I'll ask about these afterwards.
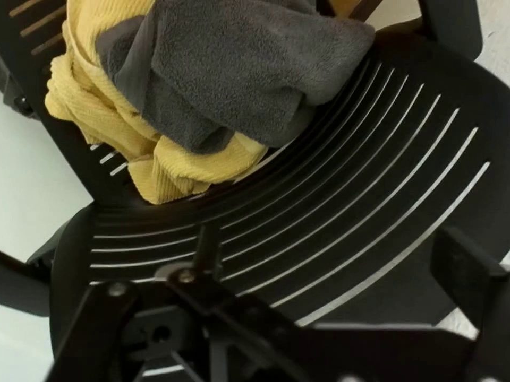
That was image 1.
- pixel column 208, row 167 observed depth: 0.519 m
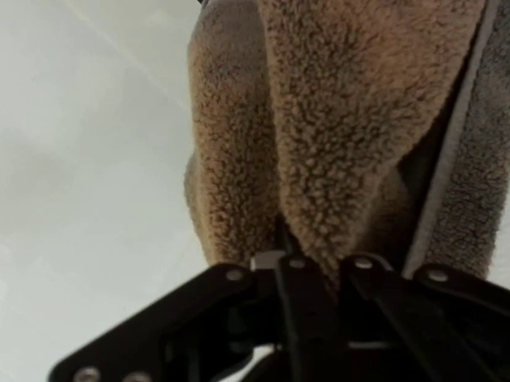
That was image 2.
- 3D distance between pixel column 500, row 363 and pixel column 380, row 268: 0.035 m
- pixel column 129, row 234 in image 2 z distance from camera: 1.120 m
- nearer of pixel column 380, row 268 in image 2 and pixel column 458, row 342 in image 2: pixel column 458, row 342 in image 2
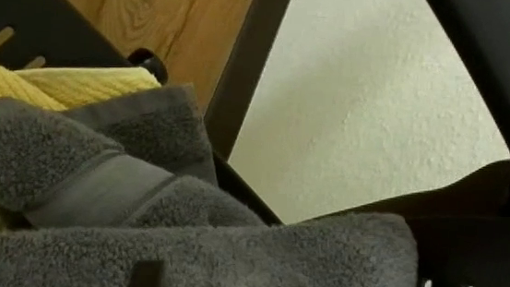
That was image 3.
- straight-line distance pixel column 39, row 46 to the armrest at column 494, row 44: 0.263 m
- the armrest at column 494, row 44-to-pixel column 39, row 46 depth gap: 0.113 m
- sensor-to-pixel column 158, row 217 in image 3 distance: 0.340 m
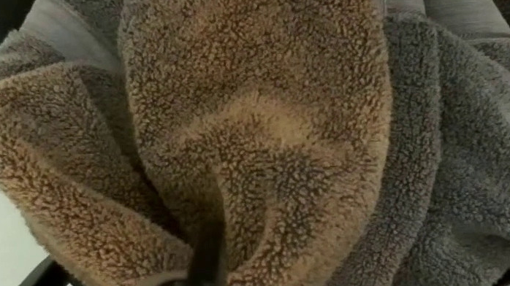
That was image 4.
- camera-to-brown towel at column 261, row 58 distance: 0.280 m
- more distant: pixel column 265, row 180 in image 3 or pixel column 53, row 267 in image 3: pixel column 265, row 180 in image 3
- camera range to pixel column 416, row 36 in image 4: 0.291 m
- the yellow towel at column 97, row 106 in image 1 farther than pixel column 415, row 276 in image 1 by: 0.249 m
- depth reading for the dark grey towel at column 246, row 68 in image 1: 0.418 m
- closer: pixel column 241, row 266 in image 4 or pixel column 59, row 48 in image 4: pixel column 241, row 266 in image 4
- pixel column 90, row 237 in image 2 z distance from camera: 1.064 m
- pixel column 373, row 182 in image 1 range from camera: 0.383 m
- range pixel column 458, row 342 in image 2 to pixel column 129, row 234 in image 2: 1.093 m
